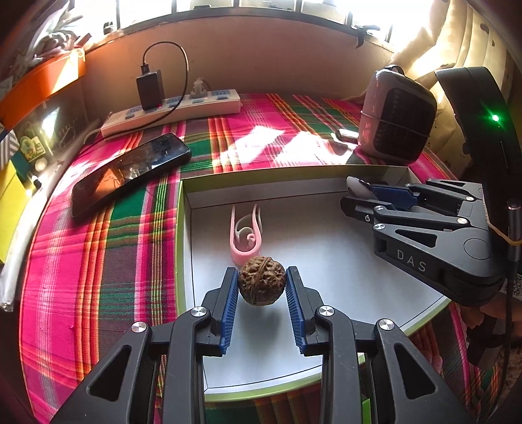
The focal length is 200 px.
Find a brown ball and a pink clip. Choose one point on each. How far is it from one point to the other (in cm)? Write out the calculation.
Brown ball: at (261, 277), depth ≈ 10.9 cm
Pink clip: at (245, 233), depth ≈ 14.2 cm
Offset in the image plane ≈ 2.5 cm
Depth offset = 14.2 - 10.9 = 3.3 cm
Total distance = sqrt(offset in the image plane^2 + depth offset^2) = sqrt(2.5^2 + 3.3^2) = 4.1 cm
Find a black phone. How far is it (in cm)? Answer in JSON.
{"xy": [151, 159], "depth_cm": 19.8}
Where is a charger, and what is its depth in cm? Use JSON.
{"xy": [149, 83], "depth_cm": 23.0}
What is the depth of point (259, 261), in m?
0.116
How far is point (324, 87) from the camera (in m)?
0.412
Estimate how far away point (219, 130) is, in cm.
25.9
